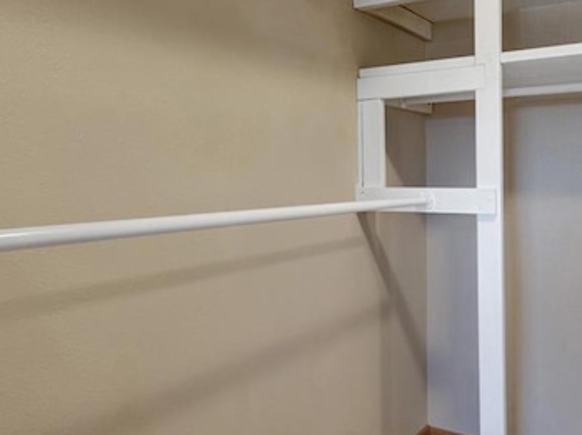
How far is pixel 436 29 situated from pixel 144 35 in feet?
4.99

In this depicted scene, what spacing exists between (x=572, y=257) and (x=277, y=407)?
4.27 feet

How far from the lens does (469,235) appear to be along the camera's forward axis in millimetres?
2200

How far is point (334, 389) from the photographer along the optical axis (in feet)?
5.84

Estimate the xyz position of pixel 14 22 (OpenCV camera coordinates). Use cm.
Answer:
(-50, -36, 99)

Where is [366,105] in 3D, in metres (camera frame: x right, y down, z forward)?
(0.28, -0.42, 1.80)

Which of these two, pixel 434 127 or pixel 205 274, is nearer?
pixel 205 274

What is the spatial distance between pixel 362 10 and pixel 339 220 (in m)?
0.79

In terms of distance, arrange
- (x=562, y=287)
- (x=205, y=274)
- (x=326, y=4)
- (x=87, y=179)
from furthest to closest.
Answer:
(x=562, y=287), (x=326, y=4), (x=205, y=274), (x=87, y=179)

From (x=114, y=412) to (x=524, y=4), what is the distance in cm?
202

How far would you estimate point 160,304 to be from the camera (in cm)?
126

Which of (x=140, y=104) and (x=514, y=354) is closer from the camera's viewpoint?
(x=140, y=104)

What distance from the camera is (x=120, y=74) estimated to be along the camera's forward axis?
3.78ft

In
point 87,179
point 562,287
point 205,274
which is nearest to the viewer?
point 87,179

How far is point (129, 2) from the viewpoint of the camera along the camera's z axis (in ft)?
3.77

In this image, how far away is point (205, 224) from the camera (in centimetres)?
97

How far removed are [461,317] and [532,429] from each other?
55 centimetres

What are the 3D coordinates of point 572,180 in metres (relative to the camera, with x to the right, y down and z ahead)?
(1.17, -0.15, 1.88)

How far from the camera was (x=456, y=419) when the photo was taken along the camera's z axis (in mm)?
2297

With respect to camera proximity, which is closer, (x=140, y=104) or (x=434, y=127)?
(x=140, y=104)

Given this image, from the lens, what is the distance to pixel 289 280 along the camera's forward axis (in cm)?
158

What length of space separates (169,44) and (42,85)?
0.31m

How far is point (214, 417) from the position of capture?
4.59 ft
